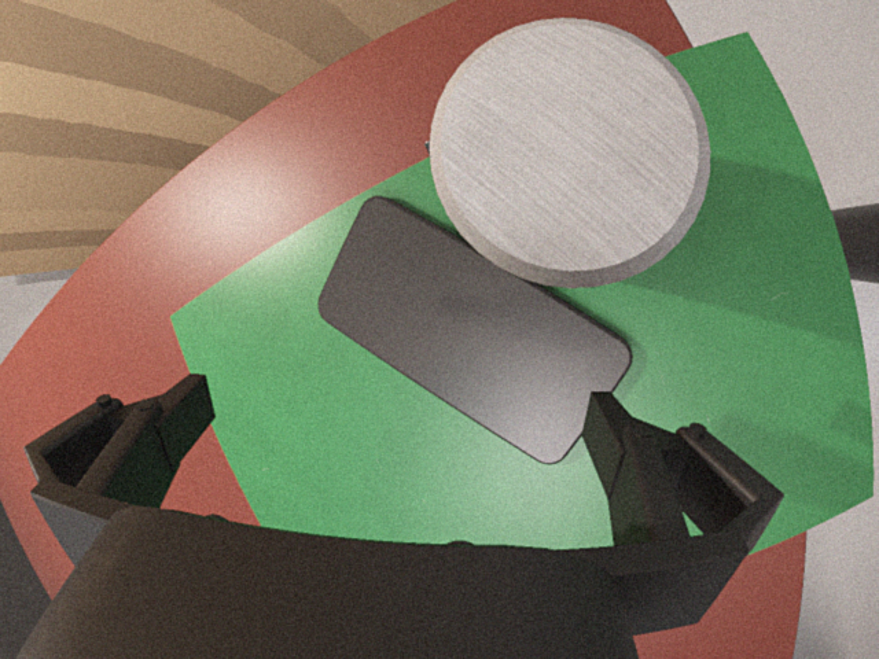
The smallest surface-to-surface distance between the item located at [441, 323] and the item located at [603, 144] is 1 centimeter.
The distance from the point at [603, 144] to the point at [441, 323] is 15 centimeters.
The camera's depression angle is 70°.
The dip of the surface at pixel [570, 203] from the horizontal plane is 0°.
